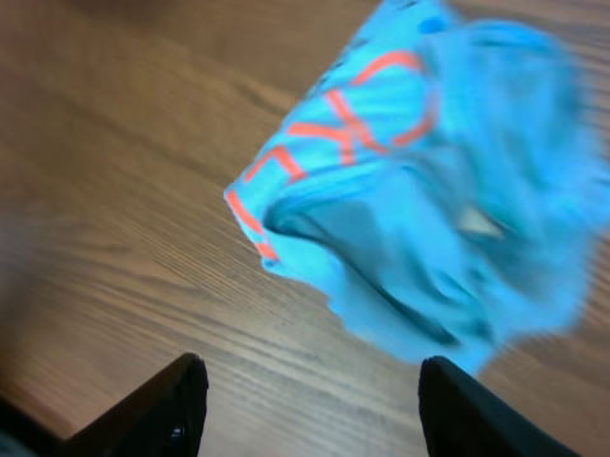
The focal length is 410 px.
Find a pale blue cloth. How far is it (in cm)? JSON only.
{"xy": [440, 234], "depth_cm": 25.6}
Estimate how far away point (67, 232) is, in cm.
36.1
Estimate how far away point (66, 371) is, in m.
0.377
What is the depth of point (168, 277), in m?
0.335
